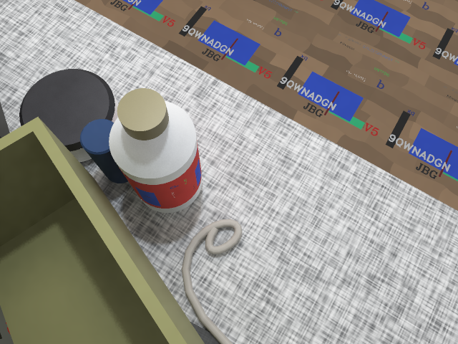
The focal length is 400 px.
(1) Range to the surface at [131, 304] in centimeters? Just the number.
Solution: 32.7
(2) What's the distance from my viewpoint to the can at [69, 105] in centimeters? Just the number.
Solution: 35.5
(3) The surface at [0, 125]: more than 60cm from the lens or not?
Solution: No.
